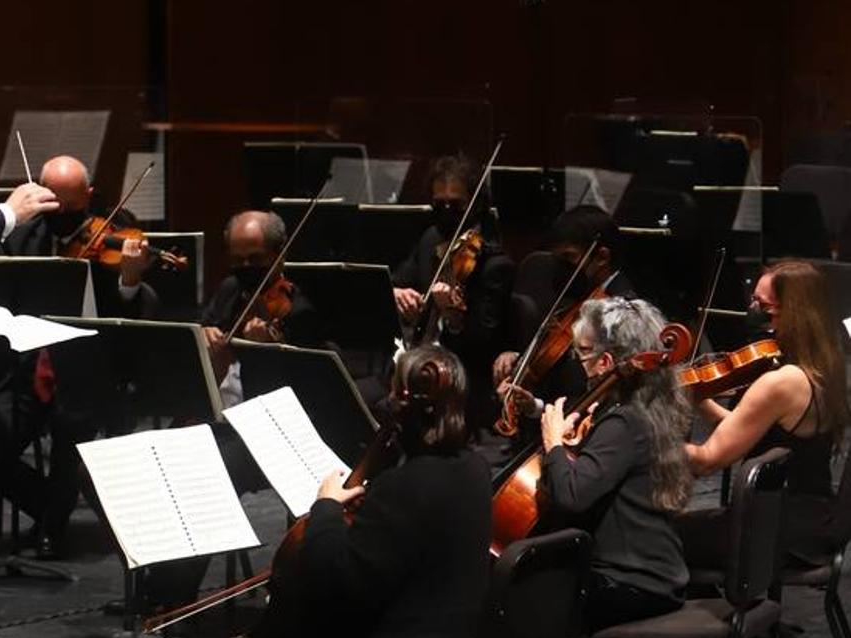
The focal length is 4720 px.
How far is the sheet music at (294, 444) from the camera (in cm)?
979.7
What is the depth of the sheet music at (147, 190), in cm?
2317.2
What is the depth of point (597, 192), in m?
20.312
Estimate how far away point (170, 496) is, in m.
9.055
